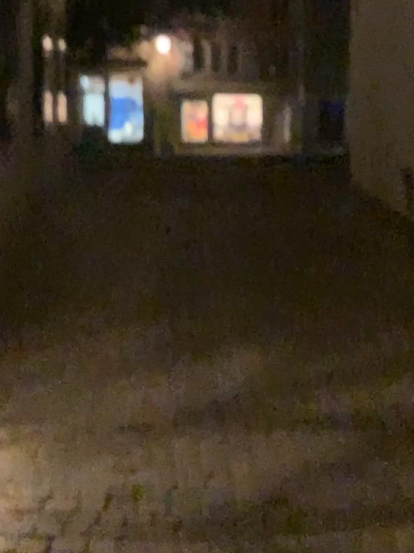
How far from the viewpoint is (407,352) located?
4.84m

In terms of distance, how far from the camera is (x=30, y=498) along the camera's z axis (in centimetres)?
336

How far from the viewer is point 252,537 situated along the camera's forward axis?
3139 mm

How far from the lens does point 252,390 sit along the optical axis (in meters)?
4.38

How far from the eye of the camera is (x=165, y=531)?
10.4 ft

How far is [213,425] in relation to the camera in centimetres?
401
